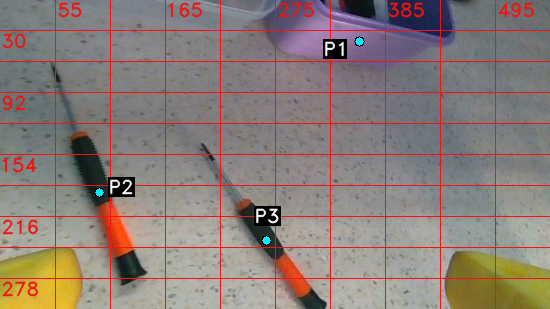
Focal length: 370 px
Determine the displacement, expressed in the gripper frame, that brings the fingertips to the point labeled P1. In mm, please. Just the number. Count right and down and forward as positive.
77, -7, 230
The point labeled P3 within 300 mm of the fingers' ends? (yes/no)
yes
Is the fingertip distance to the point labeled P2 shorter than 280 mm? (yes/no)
yes
